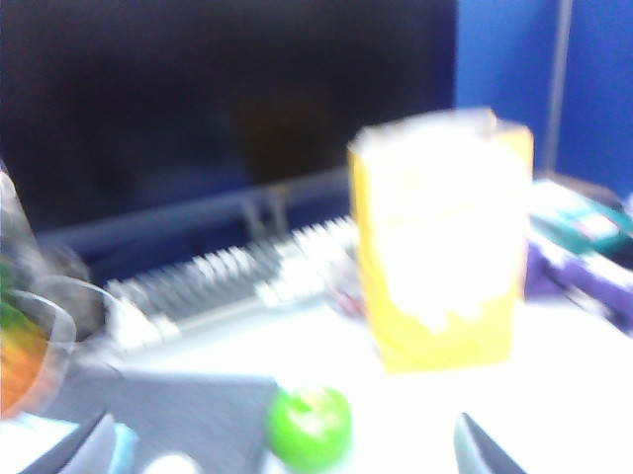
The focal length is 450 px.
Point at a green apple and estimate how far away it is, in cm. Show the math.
Location: (309, 420)
Edge pixels: (268, 434), (350, 428)
Apparent size = √((350 - 268)² + (434 - 428)²) = 82 px
Actual size ≈ 7.3 cm
Depth = focal length × actual size / apparent size = 450 × 7.3 / 82 = 40.1 cm
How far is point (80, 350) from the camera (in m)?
0.596
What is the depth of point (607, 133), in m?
0.890
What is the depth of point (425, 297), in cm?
46.4
